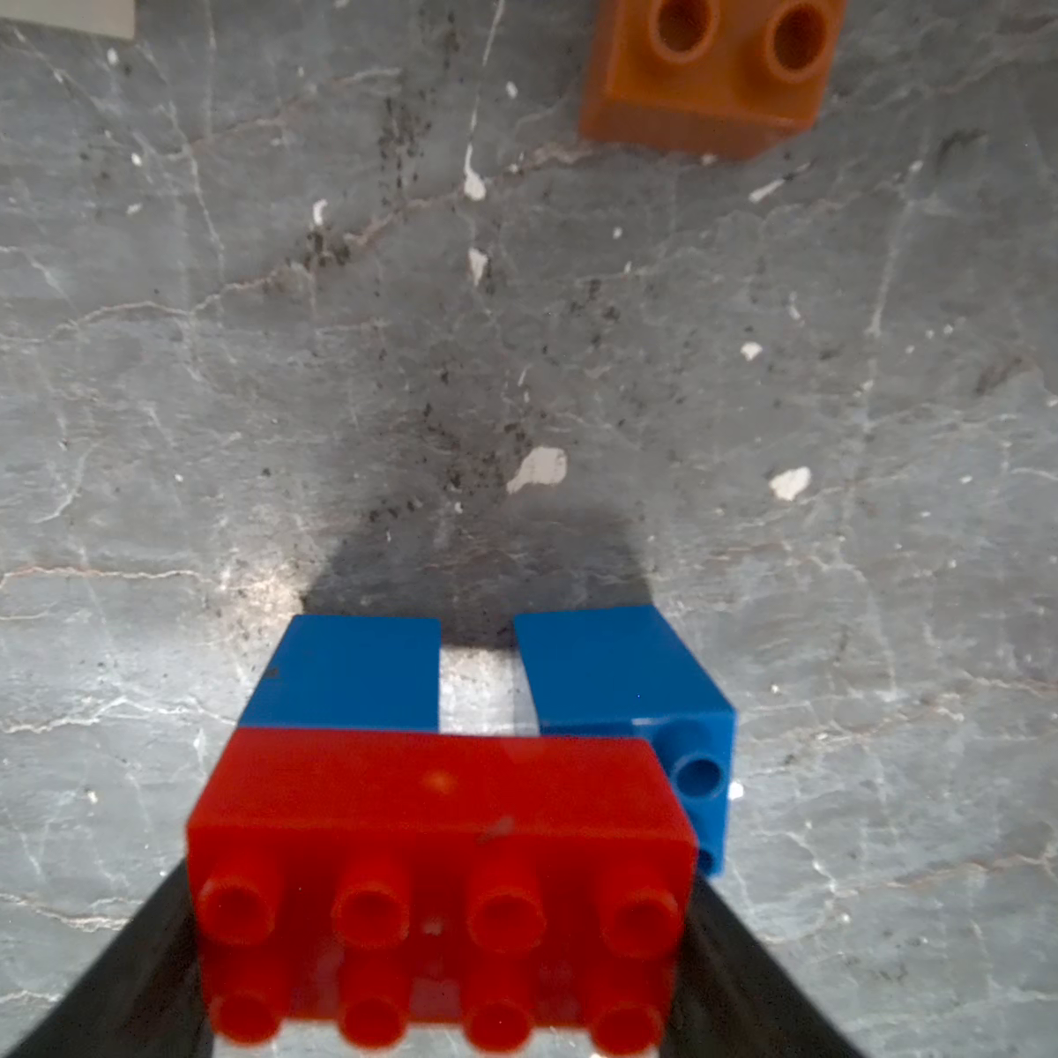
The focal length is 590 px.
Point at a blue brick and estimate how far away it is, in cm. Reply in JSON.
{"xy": [352, 670], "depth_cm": 11.0}
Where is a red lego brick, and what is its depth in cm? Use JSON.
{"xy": [446, 879], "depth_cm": 7.5}
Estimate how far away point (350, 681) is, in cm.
10.7
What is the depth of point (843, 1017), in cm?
16.6
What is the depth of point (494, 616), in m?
0.131
